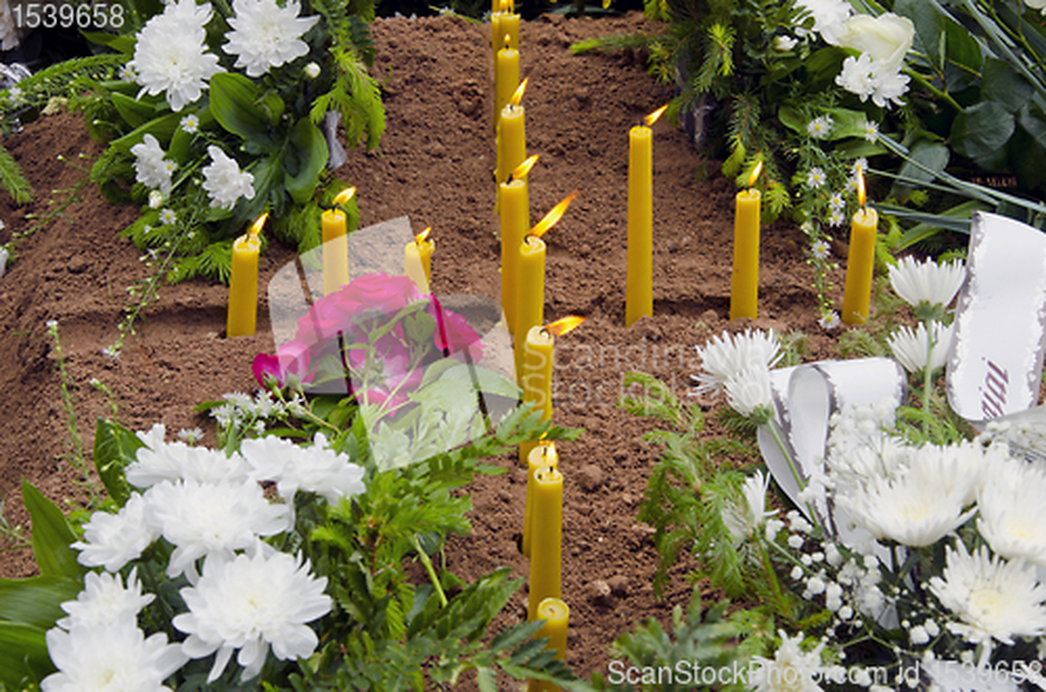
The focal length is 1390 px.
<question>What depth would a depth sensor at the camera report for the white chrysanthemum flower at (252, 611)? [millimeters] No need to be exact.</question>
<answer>It's about 758 mm away.</answer>
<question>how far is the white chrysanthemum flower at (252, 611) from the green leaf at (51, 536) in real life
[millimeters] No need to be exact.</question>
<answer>Approximately 196 mm.</answer>
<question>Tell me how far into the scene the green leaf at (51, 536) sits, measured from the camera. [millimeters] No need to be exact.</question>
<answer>Roughly 880 mm.</answer>
